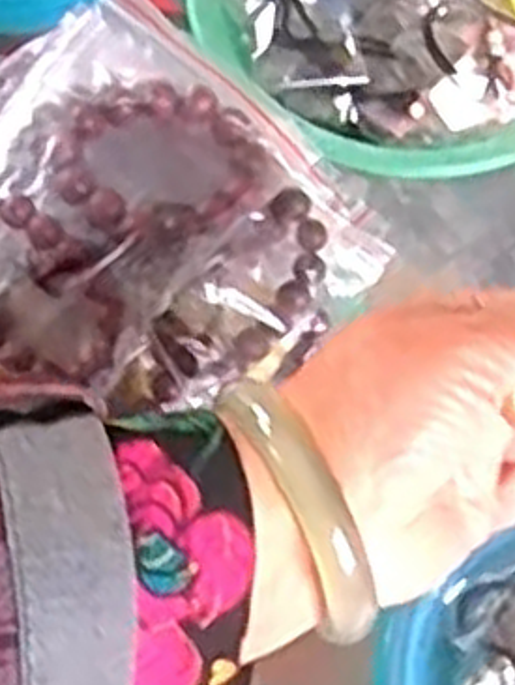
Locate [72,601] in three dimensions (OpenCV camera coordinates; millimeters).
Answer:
(-44, 61, 297)

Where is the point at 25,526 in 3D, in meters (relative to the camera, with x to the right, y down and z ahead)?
(-0.056, 0.044, 0.298)

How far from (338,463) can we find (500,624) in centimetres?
31.5

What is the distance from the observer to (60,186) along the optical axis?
0.504 metres

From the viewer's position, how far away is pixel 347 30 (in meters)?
0.681

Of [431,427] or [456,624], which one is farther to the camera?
[456,624]

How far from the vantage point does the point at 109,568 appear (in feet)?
0.984

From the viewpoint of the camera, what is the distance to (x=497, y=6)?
678mm

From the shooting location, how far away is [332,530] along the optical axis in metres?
0.332

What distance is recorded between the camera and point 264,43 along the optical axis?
2.225ft

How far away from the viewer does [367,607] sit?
33.9 cm

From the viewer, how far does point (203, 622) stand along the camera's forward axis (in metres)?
0.319

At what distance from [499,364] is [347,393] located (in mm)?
42

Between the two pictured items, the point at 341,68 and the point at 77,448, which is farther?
the point at 341,68

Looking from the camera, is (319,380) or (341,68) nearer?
(319,380)

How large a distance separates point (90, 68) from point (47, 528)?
289 mm

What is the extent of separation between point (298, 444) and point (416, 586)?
5.7 centimetres

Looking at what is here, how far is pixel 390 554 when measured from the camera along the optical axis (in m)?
0.341

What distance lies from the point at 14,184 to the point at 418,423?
0.236m

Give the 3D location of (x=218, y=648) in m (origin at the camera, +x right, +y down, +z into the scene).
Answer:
(-0.011, 0.078, 0.327)

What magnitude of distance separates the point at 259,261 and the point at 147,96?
8.6 cm
